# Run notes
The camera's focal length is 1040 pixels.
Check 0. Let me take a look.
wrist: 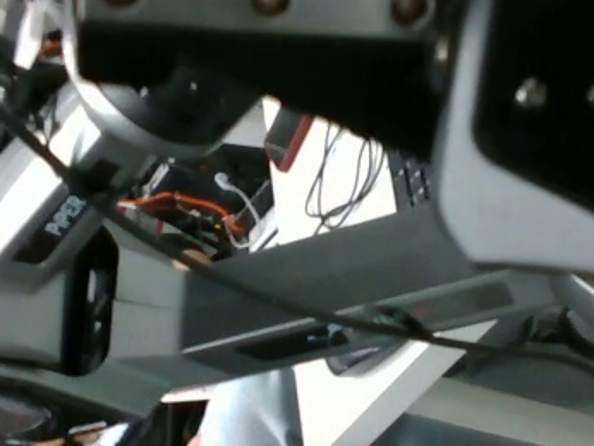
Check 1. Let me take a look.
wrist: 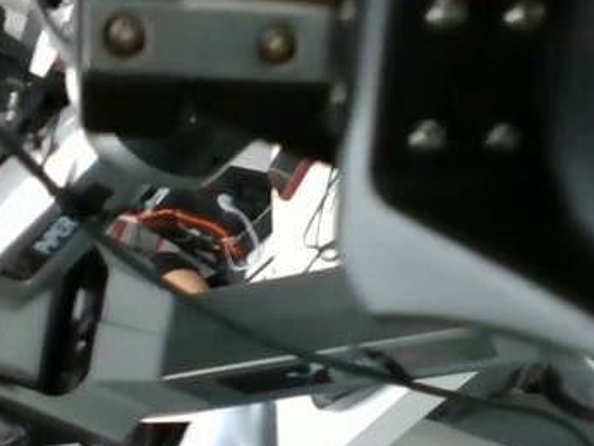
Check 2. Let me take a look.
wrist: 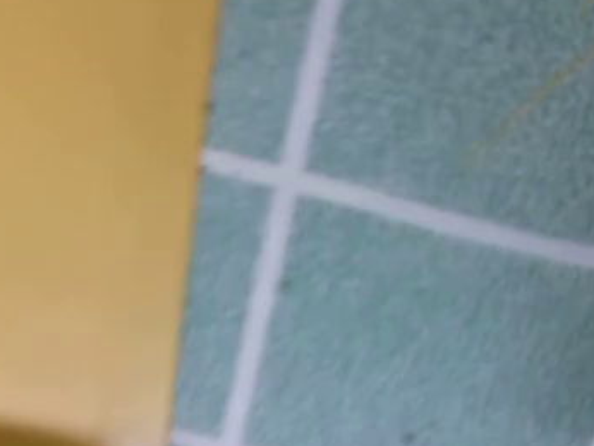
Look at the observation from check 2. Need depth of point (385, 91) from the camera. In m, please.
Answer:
0.12 m
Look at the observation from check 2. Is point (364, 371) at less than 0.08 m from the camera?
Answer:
No
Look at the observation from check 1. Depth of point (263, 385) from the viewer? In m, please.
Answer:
0.41 m
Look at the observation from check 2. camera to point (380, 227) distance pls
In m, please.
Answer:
0.13 m
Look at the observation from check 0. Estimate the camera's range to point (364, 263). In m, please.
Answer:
0.40 m
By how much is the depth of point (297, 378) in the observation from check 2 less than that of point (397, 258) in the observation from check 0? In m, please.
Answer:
0.26 m
